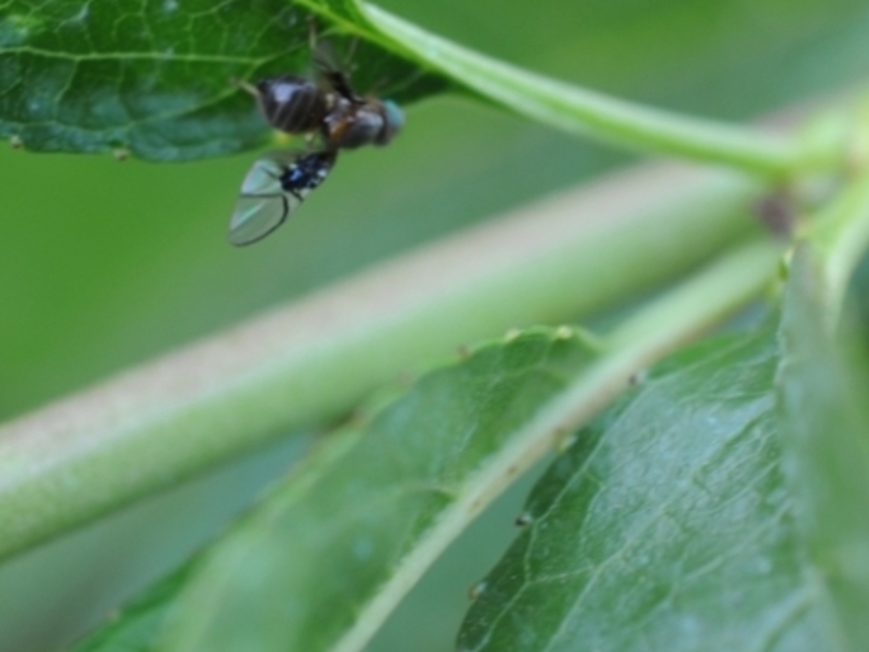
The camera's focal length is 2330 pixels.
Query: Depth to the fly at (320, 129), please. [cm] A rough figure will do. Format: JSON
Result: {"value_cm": 6}
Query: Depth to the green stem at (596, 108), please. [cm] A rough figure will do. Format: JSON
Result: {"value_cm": 5}
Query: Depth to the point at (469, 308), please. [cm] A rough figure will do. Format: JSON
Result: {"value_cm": 6}
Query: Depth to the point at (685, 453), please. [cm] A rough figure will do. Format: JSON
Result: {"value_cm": 5}
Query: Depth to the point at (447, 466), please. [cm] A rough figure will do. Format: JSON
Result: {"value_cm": 5}
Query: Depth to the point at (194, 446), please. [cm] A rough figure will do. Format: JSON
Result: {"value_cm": 5}
